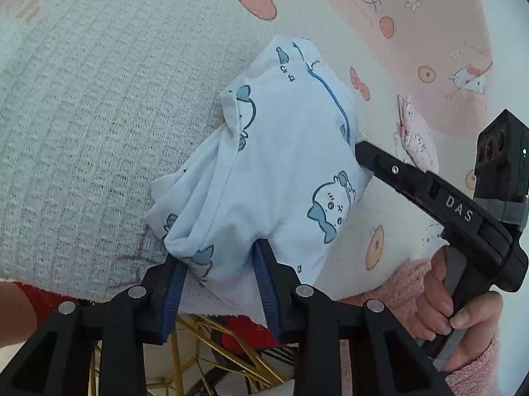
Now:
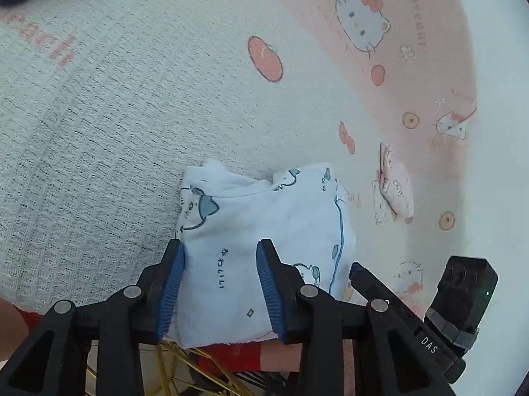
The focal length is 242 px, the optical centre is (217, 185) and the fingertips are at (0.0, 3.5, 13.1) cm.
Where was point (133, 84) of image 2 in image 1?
[101, 26]
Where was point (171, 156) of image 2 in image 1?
[145, 89]
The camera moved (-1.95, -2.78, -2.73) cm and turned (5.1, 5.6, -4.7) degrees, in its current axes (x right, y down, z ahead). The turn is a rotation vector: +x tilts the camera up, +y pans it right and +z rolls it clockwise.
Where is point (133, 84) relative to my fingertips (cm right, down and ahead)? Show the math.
Match in image 1: (101, 26)
Lens distortion: too large to triangulate
Estimated depth ≈ 13.7 cm
Right of the camera ≈ -5.4 cm
Down from the camera ≈ -6.4 cm
From the fingertips = (right, down, depth) − fingertips = (-5.4, -6.4, 13.7) − (0.0, 3.5, 13.1) = (-5.4, -9.9, 0.6) cm
If I closed now, would that point be between the fingertips? no
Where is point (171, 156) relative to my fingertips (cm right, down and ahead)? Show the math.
Match in image 1: (145, 89)
Lens distortion: too large to triangulate
Estimated depth ≈ 15.0 cm
Right of the camera = (x − centre x) × depth ÷ focal length = (171 − 217) × 15.0 ÷ 242 = -2.9 cm
Down from the camera = (y − centre y) × depth ÷ focal length = (156 − 185) × 15.0 ÷ 242 = -1.8 cm
From the fingertips = (right, down, depth) − fingertips = (-2.9, -1.8, 15.0) − (0.0, 3.5, 13.1) = (-2.9, -5.3, 1.9) cm
If I closed now, would that point be between the fingertips? no
